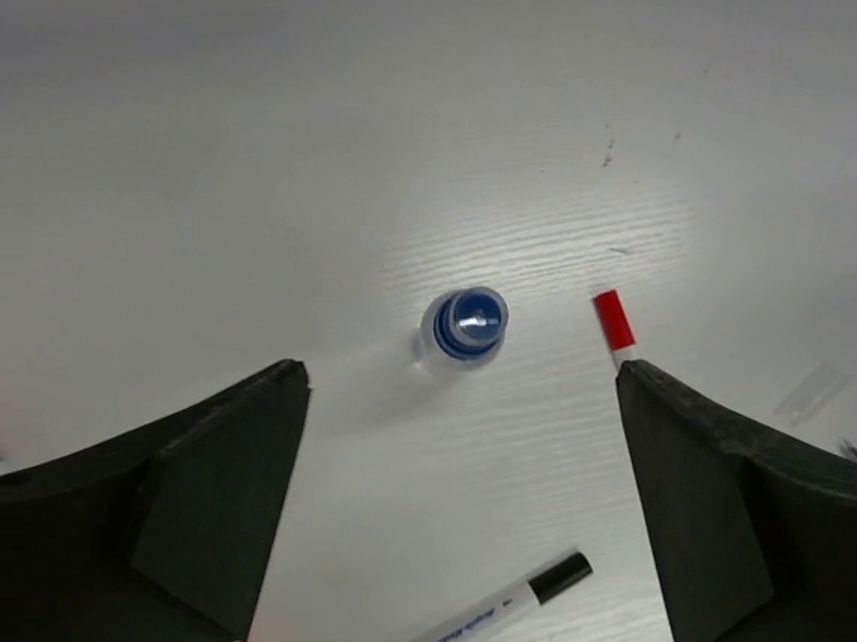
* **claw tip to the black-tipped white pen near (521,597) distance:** 6.9 inches
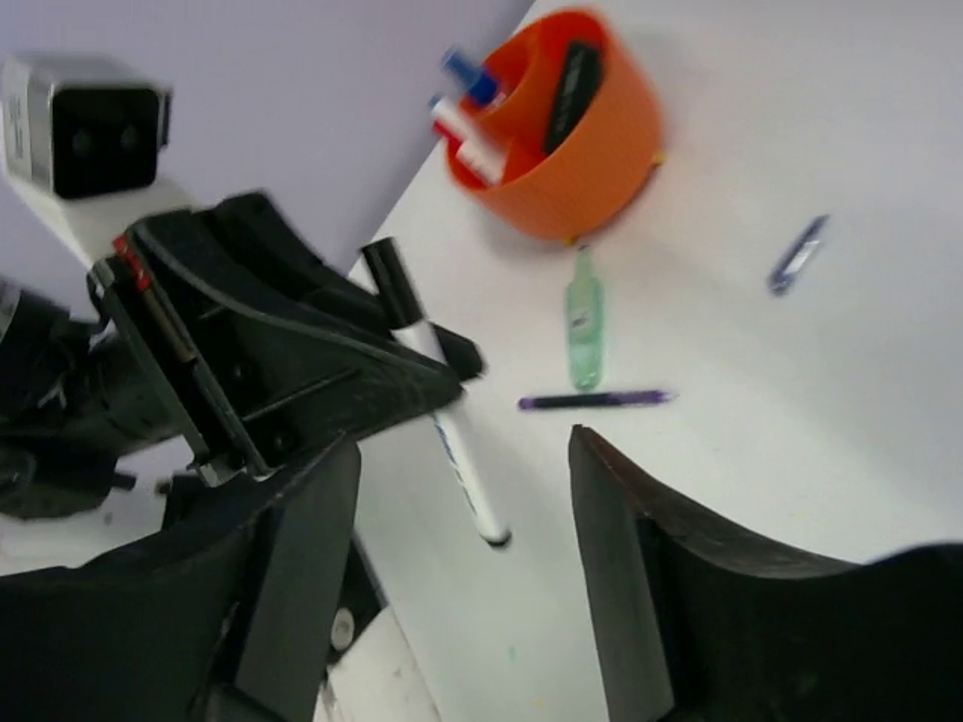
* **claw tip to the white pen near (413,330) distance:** 2.3 inches
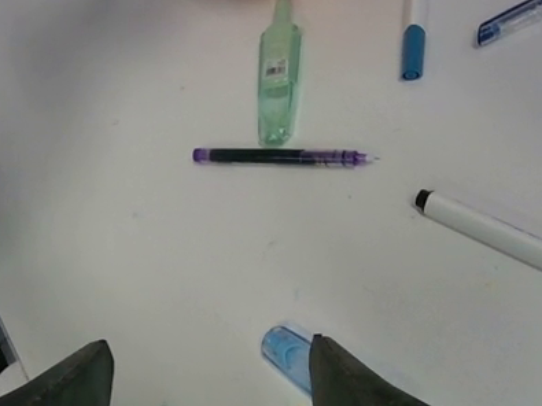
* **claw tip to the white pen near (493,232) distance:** 7.5 inches
